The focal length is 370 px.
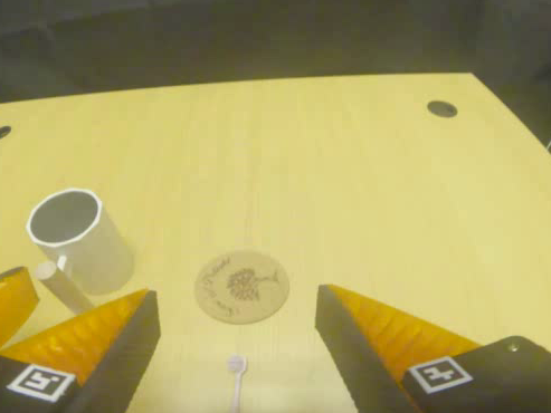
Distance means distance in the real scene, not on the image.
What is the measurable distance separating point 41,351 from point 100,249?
0.210 m

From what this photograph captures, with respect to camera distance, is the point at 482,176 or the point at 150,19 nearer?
the point at 482,176

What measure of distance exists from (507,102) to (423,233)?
0.503 meters

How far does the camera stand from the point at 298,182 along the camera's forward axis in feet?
1.491

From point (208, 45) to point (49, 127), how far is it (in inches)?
14.23

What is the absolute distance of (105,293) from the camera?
326mm

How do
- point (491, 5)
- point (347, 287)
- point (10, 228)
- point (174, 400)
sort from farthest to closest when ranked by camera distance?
point (491, 5)
point (10, 228)
point (347, 287)
point (174, 400)

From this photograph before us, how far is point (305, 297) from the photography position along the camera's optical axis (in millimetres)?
335

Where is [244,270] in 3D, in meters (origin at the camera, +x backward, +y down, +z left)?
(-0.355, 0.074, 0.030)

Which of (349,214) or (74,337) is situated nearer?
(74,337)

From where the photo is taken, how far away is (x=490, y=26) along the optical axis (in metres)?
0.501

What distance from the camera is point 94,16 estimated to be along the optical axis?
0.540m

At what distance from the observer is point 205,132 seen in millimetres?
545

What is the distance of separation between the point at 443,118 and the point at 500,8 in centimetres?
27.7

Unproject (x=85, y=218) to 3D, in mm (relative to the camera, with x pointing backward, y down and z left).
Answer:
(-317, 20, 183)

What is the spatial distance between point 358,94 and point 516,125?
306mm

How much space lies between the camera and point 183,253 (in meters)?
0.373

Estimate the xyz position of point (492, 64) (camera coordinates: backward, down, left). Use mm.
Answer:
(-565, -287, -444)

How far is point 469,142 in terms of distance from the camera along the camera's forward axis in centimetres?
48.8

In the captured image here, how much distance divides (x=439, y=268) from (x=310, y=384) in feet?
0.606

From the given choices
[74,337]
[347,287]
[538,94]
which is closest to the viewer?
[74,337]

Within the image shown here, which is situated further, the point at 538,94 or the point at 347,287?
the point at 538,94

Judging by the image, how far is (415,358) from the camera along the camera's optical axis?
0.315ft
